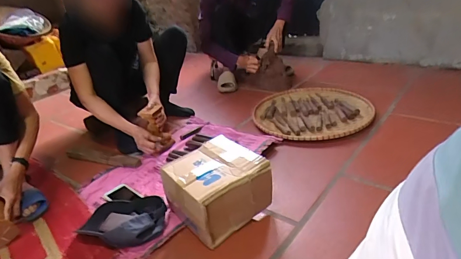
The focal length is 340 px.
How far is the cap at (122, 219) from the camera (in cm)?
98.4
